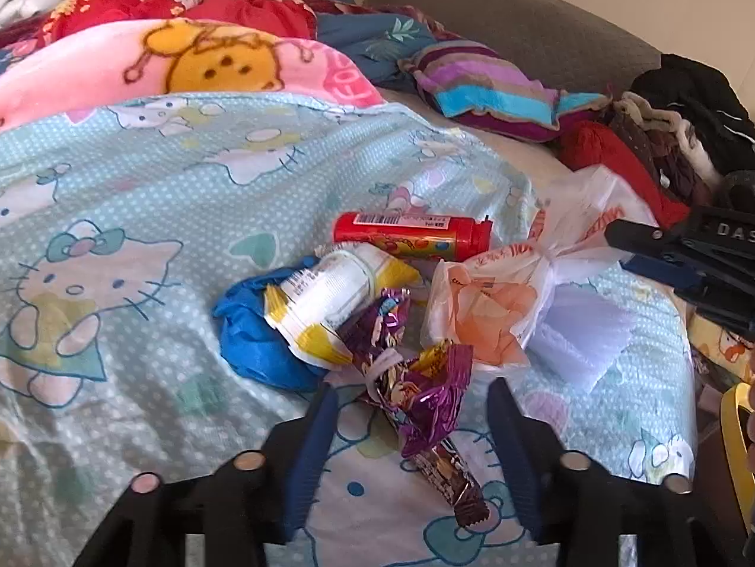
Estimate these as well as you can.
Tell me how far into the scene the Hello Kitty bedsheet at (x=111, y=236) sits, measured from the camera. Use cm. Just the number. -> 15.7
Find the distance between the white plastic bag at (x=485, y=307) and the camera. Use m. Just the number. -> 0.165
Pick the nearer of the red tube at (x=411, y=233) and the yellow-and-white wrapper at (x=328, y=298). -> yellow-and-white wrapper
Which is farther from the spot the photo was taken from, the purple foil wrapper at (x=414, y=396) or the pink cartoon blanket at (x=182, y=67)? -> pink cartoon blanket
